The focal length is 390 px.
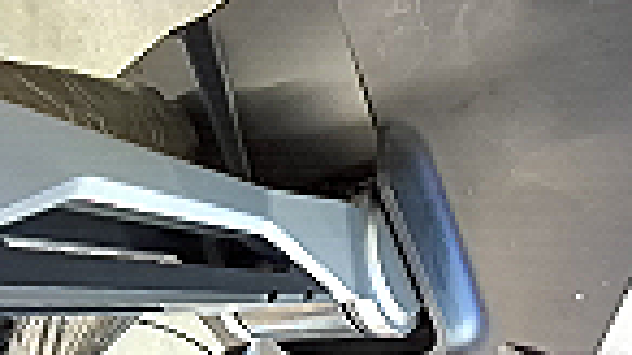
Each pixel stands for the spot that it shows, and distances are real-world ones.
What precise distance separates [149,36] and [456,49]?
0.704 metres

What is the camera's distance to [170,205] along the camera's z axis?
18.1cm

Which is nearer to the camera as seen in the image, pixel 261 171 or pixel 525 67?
pixel 525 67

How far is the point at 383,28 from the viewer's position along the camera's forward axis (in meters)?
0.335

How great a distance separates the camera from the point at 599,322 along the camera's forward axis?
300mm

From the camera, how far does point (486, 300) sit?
33.4cm

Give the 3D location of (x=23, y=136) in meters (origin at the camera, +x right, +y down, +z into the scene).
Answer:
(-0.109, -0.015, 0.147)

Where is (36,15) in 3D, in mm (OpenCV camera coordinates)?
(-678, -396, 962)

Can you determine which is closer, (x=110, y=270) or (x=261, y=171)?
(x=110, y=270)

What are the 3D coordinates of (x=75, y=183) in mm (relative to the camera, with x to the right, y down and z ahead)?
(-91, 2, 150)

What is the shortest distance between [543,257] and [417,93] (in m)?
0.168

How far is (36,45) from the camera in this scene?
1.003 metres

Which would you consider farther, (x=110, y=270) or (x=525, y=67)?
(x=525, y=67)

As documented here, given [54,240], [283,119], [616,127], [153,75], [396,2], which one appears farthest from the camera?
[153,75]

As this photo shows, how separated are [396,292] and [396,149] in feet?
0.394

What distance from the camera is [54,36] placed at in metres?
0.958

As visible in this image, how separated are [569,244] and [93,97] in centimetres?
41.3

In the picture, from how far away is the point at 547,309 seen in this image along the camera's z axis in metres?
0.315

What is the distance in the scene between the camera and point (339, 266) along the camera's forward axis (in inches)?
10.85

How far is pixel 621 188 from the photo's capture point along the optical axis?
27.7 cm

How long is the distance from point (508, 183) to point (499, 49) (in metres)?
0.106

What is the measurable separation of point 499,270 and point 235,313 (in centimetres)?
23.6

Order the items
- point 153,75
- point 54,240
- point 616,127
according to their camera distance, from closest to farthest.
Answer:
point 54,240, point 616,127, point 153,75
